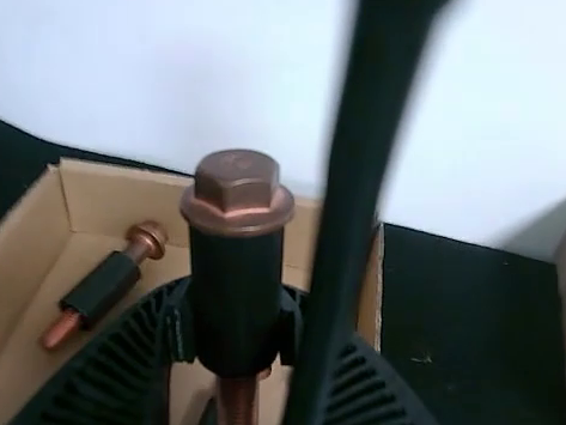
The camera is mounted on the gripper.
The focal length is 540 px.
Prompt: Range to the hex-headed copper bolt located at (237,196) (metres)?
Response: 0.097

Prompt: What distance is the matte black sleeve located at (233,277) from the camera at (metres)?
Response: 0.103

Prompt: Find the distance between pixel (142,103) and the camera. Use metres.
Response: 0.293

